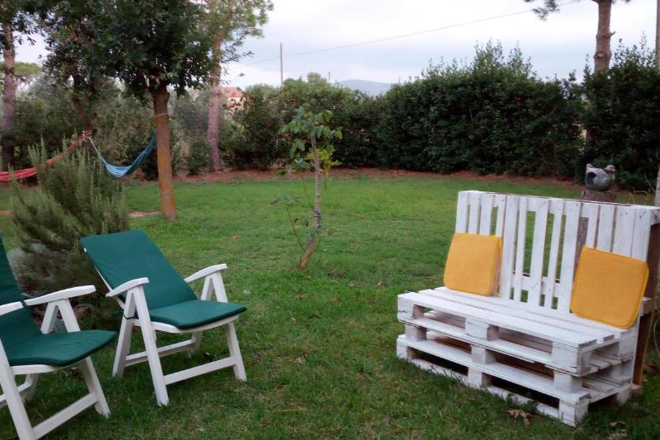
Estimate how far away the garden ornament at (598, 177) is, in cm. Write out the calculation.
Opposite edges: (584, 177), (615, 177)
True span ≈ 19.3 cm
Span in pixels = 615 - 584 = 31 px
Focal length ≈ 590 px
Depth = focal length · true span / span in pixels = 590 · 19.3 / 31 = 367.3 cm
